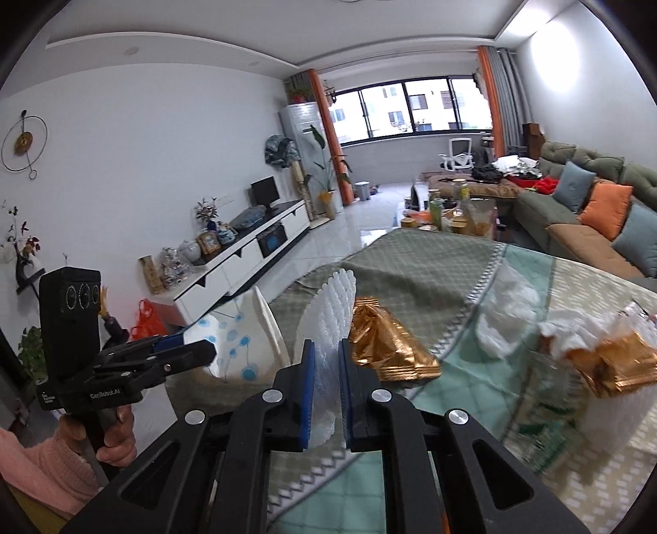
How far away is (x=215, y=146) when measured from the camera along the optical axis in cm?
201.9

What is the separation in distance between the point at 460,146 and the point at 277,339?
4167 mm

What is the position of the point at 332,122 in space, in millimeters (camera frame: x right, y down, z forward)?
(117, -2313, 3105)

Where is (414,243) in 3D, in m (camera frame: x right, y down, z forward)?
(0.148, -0.065, 0.396)

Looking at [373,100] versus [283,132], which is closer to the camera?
[283,132]

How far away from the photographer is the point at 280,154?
2.782 metres

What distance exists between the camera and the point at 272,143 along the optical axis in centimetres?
273.2

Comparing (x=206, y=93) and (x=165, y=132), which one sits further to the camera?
(x=206, y=93)

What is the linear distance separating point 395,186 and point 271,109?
2490mm

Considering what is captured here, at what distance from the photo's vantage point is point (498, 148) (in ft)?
7.931

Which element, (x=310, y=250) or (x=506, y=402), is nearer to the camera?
(x=506, y=402)

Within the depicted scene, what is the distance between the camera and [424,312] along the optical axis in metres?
0.257

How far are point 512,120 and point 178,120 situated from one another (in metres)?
3.833

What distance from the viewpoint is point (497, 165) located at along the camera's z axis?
6.751 ft

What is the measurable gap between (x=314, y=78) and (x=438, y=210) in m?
3.173

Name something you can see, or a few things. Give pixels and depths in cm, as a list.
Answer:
- white foam sheet (332, 313): 14.3 cm

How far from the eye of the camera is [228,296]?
6.092ft

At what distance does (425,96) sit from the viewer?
3349 millimetres
